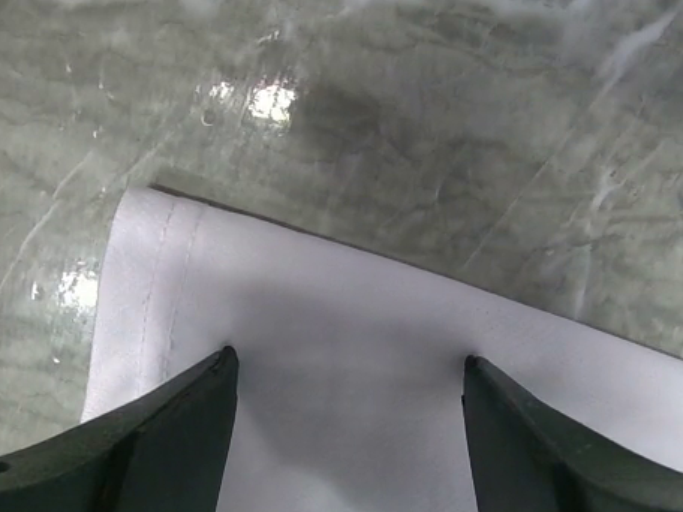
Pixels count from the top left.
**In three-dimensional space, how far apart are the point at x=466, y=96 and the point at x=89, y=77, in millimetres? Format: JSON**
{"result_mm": 88}

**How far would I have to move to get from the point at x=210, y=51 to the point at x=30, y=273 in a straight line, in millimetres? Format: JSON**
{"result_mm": 71}

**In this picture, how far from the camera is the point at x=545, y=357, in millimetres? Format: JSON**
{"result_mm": 151}

